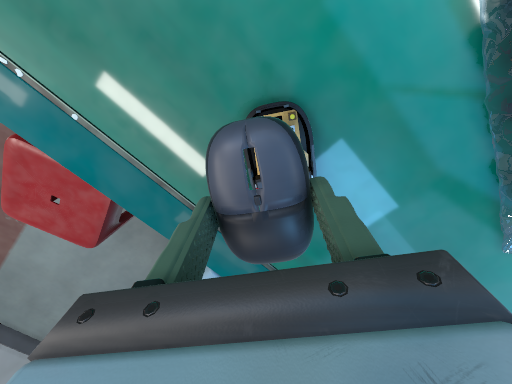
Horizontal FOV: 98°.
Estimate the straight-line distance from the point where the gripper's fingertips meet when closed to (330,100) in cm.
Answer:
11.1

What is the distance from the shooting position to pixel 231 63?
183 mm

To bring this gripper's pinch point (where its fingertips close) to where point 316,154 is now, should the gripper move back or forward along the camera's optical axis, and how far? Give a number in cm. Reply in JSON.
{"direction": "forward", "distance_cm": 6.3}

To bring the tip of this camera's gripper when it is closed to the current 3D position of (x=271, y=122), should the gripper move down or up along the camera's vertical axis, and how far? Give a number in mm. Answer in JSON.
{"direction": "up", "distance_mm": 43}

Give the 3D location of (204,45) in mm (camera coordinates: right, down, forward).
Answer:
(-41, -117, 178)

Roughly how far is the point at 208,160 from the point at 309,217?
2.71 inches

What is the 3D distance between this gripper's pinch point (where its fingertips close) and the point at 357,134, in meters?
0.12

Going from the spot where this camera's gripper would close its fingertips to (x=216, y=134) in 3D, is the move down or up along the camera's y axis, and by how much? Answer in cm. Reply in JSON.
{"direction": "up", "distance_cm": 3.8}

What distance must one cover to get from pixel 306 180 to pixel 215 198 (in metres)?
0.05

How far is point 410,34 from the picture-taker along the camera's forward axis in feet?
0.56

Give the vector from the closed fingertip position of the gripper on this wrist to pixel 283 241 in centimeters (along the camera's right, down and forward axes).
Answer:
(1.2, 2.5, -1.7)

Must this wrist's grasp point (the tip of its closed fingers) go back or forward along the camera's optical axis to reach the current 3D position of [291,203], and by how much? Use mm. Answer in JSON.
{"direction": "back", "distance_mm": 27}

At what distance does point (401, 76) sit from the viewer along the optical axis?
0.18 metres

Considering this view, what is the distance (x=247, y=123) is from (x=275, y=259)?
0.291 feet

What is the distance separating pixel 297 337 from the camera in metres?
0.05

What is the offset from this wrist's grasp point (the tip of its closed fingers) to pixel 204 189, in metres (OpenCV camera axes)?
(-0.060, -0.008, 0.085)

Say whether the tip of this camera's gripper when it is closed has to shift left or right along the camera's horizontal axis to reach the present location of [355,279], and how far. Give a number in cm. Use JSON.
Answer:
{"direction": "right", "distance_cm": 2.0}

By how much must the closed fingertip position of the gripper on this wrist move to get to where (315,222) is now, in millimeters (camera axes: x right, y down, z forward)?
(62, 29, 99)

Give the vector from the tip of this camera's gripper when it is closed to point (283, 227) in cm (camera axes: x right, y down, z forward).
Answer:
(1.1, 1.6, -2.3)

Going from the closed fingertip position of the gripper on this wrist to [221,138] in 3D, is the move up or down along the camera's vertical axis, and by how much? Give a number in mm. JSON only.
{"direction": "up", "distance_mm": 35}
